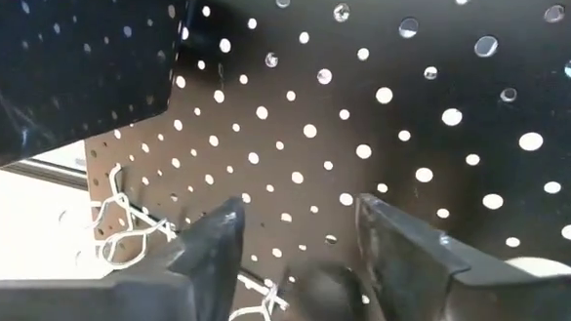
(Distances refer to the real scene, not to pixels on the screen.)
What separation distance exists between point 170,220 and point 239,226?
0.144m

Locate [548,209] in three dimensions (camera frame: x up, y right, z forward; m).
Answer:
(-0.018, 0.095, 0.117)

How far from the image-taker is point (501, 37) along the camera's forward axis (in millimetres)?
105

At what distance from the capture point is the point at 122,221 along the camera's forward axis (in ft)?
0.788

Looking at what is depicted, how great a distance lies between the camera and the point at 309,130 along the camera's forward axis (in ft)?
0.486

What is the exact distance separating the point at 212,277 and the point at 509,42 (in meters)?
0.116

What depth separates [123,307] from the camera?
0.116 feet

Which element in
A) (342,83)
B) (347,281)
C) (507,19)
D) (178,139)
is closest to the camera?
(507,19)

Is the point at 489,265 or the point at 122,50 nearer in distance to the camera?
the point at 489,265

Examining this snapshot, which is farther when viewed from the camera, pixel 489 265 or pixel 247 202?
pixel 247 202

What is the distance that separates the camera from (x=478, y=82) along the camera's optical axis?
0.369 ft

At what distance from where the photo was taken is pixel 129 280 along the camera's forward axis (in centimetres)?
3.6

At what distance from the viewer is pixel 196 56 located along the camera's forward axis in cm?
16.1

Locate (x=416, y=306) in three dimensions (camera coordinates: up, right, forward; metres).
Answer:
(-0.034, 0.030, 0.075)

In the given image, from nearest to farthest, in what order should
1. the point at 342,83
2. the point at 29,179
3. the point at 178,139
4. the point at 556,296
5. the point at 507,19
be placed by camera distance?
the point at 556,296 → the point at 507,19 → the point at 342,83 → the point at 178,139 → the point at 29,179

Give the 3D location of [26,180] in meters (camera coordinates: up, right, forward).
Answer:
(-0.024, -0.319, 0.379)

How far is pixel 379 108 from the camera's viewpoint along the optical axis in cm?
13.1

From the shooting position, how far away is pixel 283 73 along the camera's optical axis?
0.472 feet

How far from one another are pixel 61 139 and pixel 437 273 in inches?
4.58

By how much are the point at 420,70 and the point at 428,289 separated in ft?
0.266

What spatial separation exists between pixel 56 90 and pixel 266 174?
0.099 m

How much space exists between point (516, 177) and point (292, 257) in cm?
11.1

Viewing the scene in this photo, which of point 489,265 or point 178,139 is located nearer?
point 489,265
